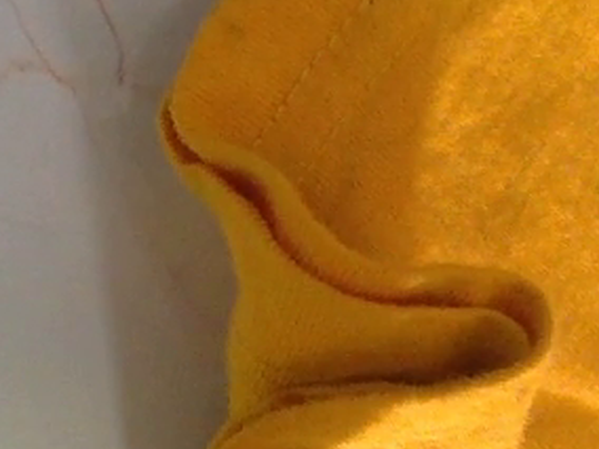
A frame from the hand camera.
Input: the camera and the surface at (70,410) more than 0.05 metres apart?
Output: Yes
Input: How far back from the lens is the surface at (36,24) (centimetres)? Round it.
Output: The surface at (36,24) sits about 8 centimetres away.
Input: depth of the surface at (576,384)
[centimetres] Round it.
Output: I'd say 12 centimetres.
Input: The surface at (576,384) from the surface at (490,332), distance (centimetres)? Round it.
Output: My estimate is 2 centimetres.
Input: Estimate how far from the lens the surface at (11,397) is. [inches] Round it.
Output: The depth is 4 inches.
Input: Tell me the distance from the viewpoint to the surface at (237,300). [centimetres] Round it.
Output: The camera is 9 centimetres from the surface at (237,300).
